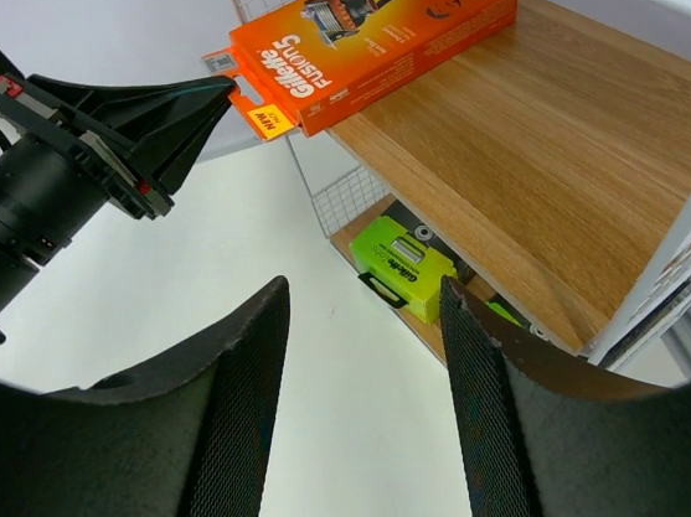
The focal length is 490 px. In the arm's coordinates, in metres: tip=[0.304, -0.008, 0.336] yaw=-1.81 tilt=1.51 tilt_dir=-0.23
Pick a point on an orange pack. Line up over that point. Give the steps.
Orange pack: pixel (321, 57)
Going straight down, the gripper lands at: (433, 472)
Error right in the image ≈ -0.033 m
Error up in the image ≈ 0.190 m
Image right, in the arm's axes = (cos(yaw), sin(yaw)) = (cos(-1.81), sin(-1.81)) = (-0.237, -0.972)
Image up, in the arm's axes = (-sin(yaw), cos(yaw)) = (0.972, -0.237)
Move = error right × image right + error up × image up = -0.033 × (-0.237, -0.972) + 0.190 × (0.972, -0.237) = (0.193, -0.013) m
New position = tip + move = (0.304, -0.008) + (0.193, -0.013) = (0.497, -0.021) m
Length of the move = √(0.193² + (-0.013)²) = 0.193 m
Already lined up (within 0.02 m)? 0.193 ≥ 0.02, so no
